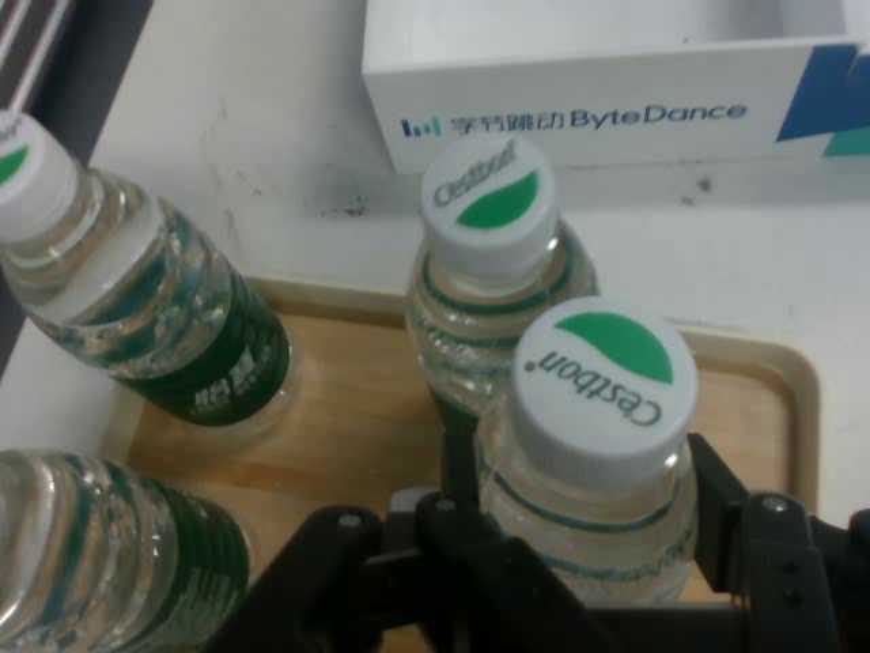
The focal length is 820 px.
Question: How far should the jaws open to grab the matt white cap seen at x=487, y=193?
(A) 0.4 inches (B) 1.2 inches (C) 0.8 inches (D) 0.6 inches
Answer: B

